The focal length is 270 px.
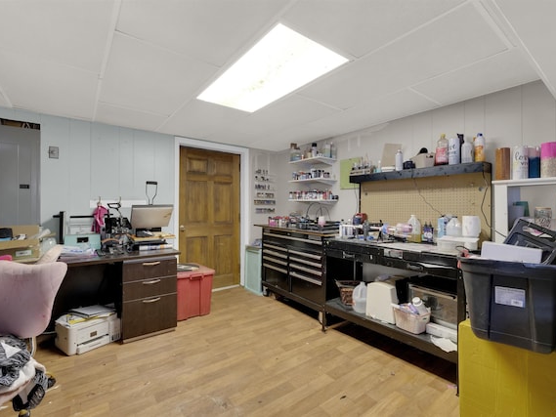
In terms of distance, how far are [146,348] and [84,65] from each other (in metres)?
2.33

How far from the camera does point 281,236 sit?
3576mm

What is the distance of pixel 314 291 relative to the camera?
304 centimetres

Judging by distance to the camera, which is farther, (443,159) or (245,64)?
(443,159)

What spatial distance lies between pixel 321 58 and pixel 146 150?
263 cm

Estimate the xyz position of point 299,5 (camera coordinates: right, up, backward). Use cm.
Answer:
(10, 97, -129)

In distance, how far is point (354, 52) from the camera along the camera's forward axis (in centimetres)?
166

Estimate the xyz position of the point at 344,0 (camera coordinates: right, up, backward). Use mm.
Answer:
(310, 966, -1252)

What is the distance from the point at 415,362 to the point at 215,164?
359 cm

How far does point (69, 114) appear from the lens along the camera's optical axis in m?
2.92

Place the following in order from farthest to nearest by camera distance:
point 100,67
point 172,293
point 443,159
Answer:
point 172,293 → point 443,159 → point 100,67

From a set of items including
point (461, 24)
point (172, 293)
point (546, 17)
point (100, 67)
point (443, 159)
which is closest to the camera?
point (546, 17)

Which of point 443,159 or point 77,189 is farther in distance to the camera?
point 77,189

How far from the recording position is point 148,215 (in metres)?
2.99

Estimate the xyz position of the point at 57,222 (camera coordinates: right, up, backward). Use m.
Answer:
(-2.38, -0.15, -3.01)

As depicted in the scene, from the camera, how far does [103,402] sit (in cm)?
180

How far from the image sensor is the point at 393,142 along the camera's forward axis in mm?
2963

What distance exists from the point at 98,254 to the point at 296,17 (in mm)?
2677

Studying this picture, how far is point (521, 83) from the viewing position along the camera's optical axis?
2.00 metres

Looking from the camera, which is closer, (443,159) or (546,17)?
(546,17)

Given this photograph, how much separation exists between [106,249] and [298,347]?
84.6 inches

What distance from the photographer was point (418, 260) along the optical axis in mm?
2069

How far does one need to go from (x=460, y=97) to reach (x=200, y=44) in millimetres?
2108
